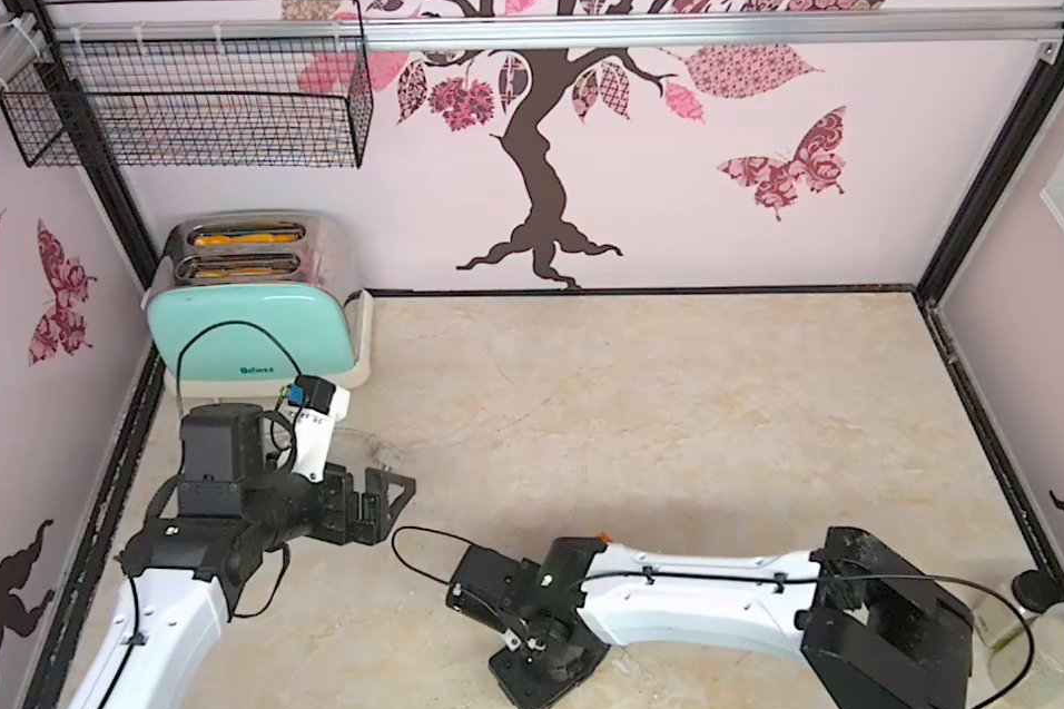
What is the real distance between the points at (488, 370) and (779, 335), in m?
0.433
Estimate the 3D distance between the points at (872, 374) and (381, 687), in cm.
78.0
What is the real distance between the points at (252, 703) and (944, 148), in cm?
111.3
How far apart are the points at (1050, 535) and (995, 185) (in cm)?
46.7
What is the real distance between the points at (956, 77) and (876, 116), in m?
0.100
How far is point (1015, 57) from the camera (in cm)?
100.1
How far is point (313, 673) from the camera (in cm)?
87.9
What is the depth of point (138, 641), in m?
0.501
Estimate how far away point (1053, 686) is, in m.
0.793
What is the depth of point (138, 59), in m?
0.934
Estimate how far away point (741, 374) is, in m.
1.138
